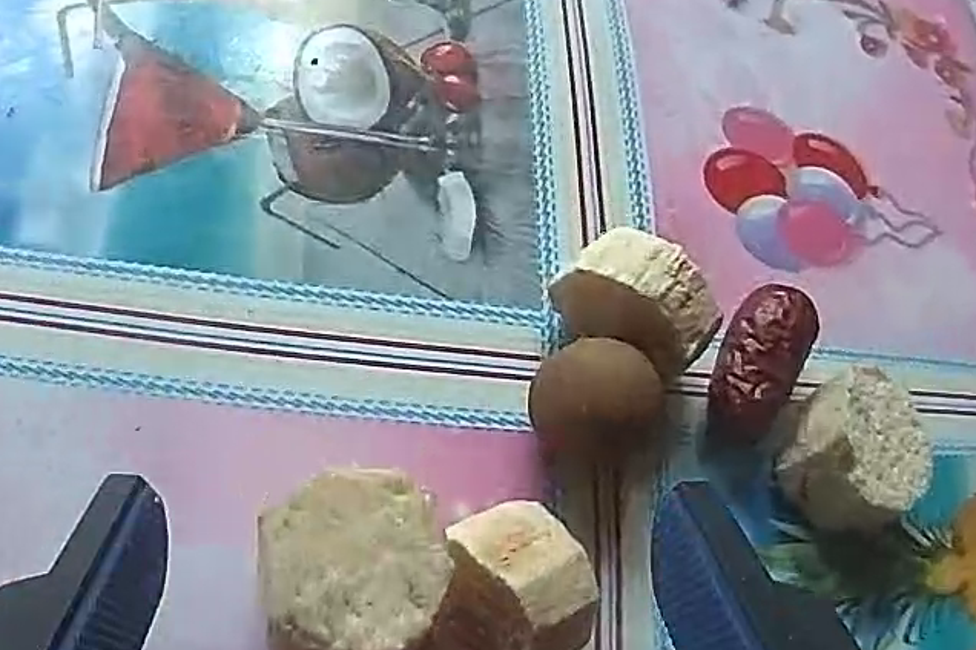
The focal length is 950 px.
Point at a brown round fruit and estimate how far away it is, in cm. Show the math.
Pixel: (596, 396)
Endpoints: (528, 407), (659, 373)
Apparent size = √((659 − 528)² + (407 − 373)²) = 135 px
Actual size ≈ 2.1 cm
Depth = focal length × actual size ÷ apparent size = 950 × 2.1 ÷ 135 = 14.8 cm
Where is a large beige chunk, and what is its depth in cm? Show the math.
Pixel: (342, 577)
Endpoints: (262, 587), (451, 561)
Apparent size = √((451 − 262)² + (587 − 561)²) = 191 px
Actual size ≈ 2.5 cm
Depth = focal length × actual size ÷ apparent size = 950 × 2.5 ÷ 191 = 12.4 cm
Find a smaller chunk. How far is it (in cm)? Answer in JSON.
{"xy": [522, 603], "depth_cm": 12.2}
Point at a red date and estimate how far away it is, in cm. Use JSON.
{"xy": [760, 342], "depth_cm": 16.1}
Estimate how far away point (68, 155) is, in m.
0.162
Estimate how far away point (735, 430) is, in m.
0.162
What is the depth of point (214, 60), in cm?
17.8
